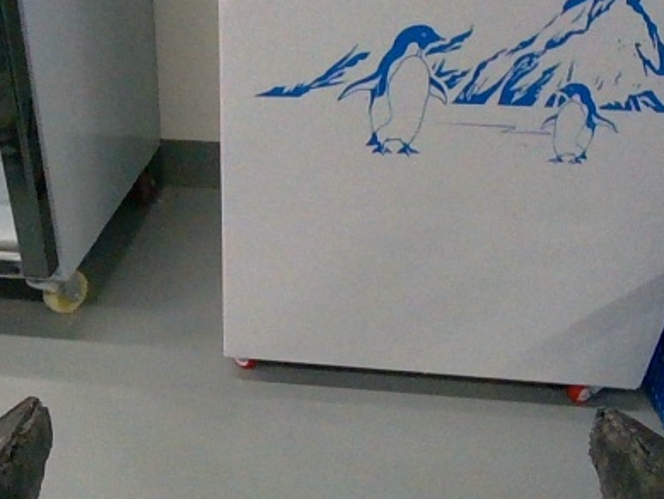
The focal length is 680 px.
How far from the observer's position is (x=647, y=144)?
70.1 cm

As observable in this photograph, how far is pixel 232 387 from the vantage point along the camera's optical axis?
84.0cm

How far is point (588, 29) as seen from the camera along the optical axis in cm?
64.7

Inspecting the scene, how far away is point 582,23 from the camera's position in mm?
644

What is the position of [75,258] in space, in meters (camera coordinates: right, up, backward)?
(-0.330, -0.012, -0.851)

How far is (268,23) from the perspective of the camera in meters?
0.648

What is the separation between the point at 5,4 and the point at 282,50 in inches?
11.15

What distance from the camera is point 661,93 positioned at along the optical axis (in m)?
0.674

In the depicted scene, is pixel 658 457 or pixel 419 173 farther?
pixel 419 173

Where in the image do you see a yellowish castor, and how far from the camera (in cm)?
[65,293], 92.4 cm

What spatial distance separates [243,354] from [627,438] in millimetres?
768

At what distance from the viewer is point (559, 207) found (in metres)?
0.738

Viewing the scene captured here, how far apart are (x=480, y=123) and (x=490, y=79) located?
0.044 meters

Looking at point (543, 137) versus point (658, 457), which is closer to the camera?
point (658, 457)

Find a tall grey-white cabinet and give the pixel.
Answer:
[82,35]

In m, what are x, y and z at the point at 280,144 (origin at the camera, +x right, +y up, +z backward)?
(-0.054, 0.107, -0.706)

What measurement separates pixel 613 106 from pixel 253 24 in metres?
0.349

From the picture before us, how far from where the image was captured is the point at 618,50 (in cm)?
65.5
